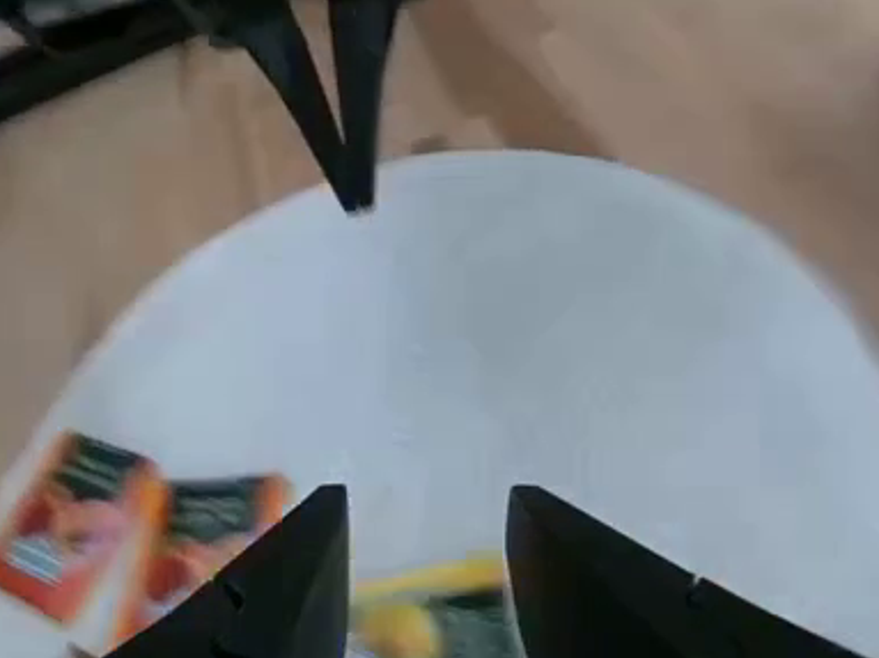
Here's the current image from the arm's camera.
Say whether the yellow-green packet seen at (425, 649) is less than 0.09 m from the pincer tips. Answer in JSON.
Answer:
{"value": false}
